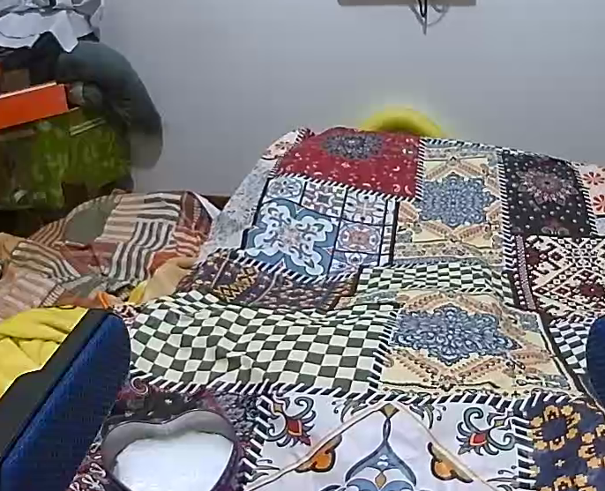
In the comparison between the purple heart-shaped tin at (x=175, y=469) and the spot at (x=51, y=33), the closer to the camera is the purple heart-shaped tin at (x=175, y=469).
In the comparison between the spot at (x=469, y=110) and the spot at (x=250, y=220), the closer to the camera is the spot at (x=250, y=220).
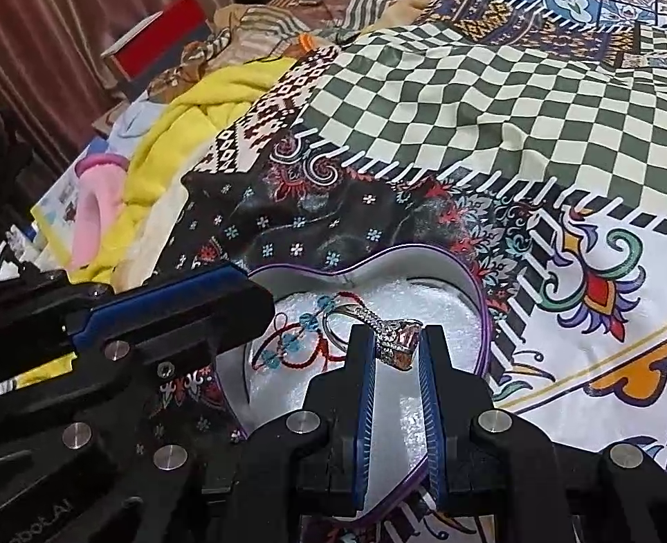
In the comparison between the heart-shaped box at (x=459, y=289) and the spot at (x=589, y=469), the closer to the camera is the spot at (x=589, y=469).
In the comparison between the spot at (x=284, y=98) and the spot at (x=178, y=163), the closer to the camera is the spot at (x=284, y=98).
